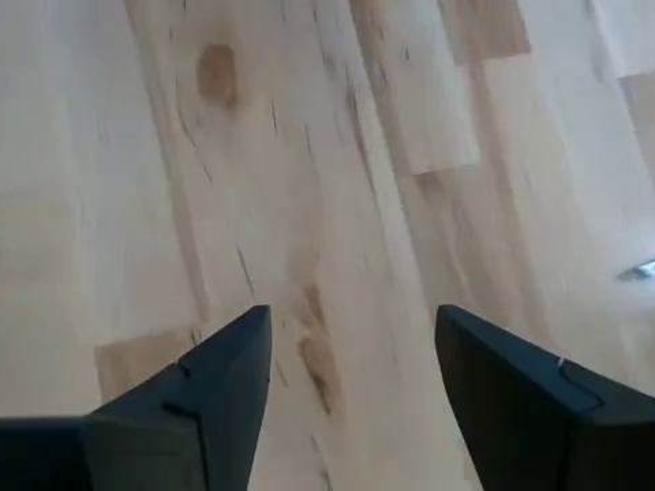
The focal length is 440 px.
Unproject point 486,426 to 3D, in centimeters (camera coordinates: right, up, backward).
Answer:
(2.9, -3.3, -8.2)

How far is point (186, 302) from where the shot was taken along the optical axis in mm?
172

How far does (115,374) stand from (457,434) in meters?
0.138

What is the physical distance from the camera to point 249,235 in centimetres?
18.1

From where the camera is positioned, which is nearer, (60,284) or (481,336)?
(481,336)

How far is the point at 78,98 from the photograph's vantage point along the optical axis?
0.581 feet

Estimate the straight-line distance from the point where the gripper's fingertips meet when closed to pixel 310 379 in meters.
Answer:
0.077

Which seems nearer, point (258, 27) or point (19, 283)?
point (19, 283)

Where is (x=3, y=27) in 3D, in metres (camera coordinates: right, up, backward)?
(-0.132, 0.089, -0.176)

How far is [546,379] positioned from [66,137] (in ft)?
0.608

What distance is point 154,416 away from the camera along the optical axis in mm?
56

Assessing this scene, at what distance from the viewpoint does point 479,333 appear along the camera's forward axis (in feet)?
0.289

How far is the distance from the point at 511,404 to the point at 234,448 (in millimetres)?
47

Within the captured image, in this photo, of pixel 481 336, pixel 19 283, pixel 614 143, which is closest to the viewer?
pixel 481 336

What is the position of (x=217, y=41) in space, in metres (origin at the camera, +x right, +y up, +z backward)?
(-0.048, 0.090, -0.192)

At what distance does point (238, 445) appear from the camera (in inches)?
2.99

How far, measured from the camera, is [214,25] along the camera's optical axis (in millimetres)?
193

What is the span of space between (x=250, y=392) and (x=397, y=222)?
12.6 centimetres

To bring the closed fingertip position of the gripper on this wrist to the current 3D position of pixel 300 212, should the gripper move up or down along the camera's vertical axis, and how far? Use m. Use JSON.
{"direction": "up", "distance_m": 0.032}

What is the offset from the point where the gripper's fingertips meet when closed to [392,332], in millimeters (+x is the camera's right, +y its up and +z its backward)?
(18, -18, -76)

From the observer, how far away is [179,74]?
0.613 ft

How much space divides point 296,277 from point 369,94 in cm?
9.0

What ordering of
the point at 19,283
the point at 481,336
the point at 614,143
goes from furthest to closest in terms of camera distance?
the point at 614,143, the point at 19,283, the point at 481,336

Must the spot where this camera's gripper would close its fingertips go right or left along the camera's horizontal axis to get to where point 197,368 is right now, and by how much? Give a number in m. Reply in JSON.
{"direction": "left", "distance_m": 0.029}

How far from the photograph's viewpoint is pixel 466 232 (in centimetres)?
19.9

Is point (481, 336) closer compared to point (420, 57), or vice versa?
point (481, 336)

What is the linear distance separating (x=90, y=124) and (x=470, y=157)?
6.49 inches
